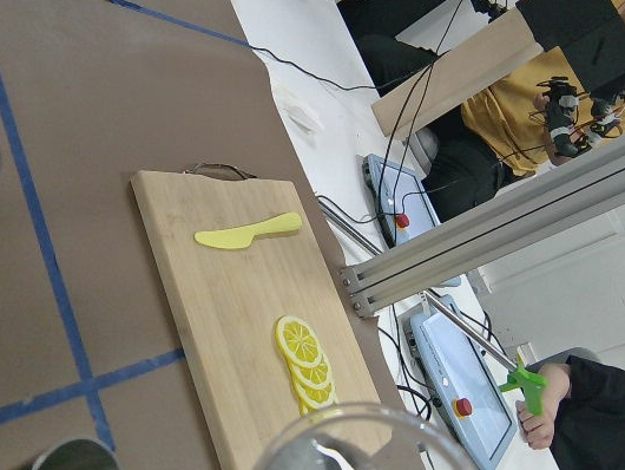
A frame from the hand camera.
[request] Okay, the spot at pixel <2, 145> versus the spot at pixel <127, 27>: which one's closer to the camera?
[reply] the spot at pixel <2, 145>
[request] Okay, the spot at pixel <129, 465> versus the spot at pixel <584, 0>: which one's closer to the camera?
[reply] the spot at pixel <129, 465>
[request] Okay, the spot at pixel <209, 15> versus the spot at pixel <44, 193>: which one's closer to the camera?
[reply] the spot at pixel <44, 193>
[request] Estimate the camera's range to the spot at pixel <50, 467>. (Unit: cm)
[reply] 16.4cm
